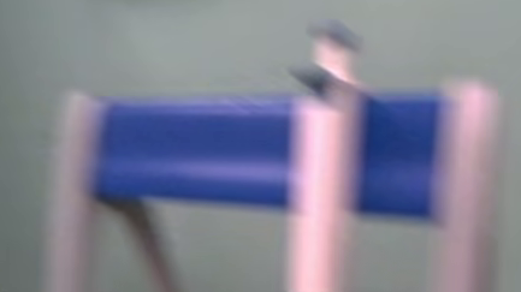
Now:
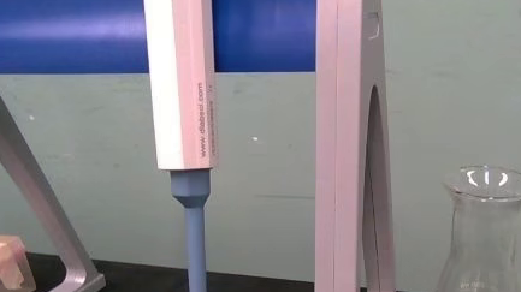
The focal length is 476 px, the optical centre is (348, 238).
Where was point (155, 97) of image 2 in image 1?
[300, 243]
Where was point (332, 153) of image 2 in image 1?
out of view
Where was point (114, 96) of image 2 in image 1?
hidden
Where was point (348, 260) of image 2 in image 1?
out of view
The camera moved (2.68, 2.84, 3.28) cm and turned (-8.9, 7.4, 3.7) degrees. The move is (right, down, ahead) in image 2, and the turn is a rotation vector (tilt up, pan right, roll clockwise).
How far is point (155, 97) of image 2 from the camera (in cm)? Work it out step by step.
Match in image 1: (300, 243)
Lens distortion: small
With the camera's turn undone = (300, 243) rotated by (8.9, -7.4, -3.7) degrees = (234, 173)
Parallax in x = 234 - 155 = 79 px
Pixels from centre = 234 - 348 = -114 px
Depth = (focal length * move right - pixels from centre * move ahead) / parallax = (476 * 2.68 - (-114) * 3.28) / 79 = (1275.68 - (-373.92)) / 79 = 1649.6 / 79 = 20.9 cm
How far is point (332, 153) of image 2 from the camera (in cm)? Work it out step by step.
Match in image 1: out of view, so can't triangulate
Depth ≈ 21.4 cm
